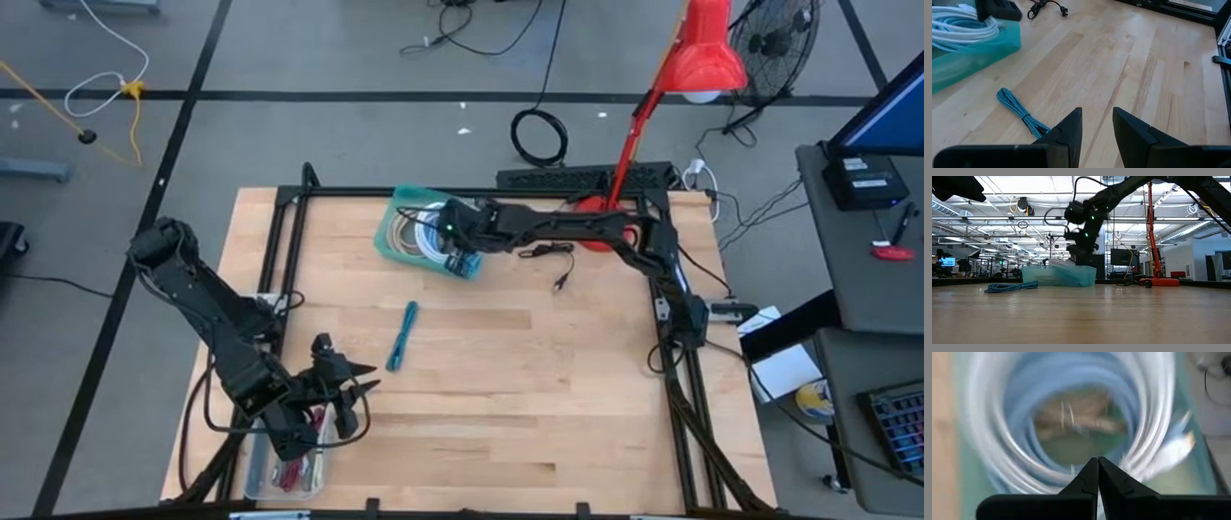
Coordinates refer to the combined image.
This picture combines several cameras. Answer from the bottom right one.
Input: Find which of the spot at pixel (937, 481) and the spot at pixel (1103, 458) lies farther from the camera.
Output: spot at pixel (937, 481)
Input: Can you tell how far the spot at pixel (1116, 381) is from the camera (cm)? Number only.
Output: 13
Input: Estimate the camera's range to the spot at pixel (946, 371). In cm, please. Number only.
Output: 14
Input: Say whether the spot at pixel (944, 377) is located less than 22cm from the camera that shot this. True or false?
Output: true
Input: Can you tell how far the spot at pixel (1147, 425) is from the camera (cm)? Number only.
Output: 13
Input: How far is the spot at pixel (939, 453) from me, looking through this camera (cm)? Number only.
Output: 13
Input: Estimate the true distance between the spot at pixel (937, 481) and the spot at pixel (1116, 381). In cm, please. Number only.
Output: 18
